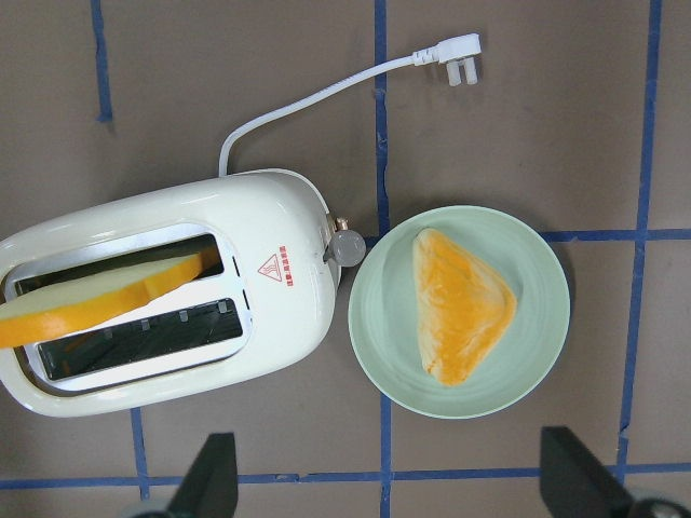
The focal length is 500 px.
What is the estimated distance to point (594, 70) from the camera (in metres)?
0.438

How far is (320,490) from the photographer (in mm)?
510

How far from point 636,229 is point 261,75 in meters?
0.367

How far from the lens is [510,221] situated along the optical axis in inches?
17.29

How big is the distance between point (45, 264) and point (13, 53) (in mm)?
248

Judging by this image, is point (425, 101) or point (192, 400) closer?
point (425, 101)

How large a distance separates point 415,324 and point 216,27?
318mm

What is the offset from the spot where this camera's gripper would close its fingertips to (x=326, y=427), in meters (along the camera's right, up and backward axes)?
(-0.033, -0.110, -0.338)

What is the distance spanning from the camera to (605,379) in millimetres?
489

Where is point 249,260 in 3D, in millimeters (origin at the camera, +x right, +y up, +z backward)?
(-59, -1, -305)

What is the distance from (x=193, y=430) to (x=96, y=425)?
9.7 centimetres

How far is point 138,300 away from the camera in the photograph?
0.259 meters

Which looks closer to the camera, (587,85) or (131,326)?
(131,326)

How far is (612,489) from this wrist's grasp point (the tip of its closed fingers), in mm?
68

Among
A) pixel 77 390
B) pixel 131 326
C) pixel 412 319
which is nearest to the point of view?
pixel 77 390

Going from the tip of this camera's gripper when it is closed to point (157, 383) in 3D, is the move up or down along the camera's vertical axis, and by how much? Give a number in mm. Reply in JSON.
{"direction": "down", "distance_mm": 22}

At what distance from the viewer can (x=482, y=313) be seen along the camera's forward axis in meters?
0.427

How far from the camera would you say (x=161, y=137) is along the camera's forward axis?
0.448 m

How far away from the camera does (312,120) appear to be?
445 millimetres

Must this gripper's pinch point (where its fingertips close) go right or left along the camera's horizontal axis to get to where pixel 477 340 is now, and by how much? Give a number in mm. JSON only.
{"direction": "right", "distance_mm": 102}

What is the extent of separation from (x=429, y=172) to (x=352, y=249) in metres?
0.161

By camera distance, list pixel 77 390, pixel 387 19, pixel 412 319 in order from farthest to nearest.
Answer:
1. pixel 412 319
2. pixel 387 19
3. pixel 77 390

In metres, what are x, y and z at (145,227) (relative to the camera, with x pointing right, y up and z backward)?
(-0.122, 0.019, -0.302)

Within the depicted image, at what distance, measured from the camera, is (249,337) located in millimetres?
316

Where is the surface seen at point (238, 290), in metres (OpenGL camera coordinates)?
(-0.068, -0.020, -0.313)

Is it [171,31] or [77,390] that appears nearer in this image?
[77,390]

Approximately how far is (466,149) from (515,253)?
0.341ft
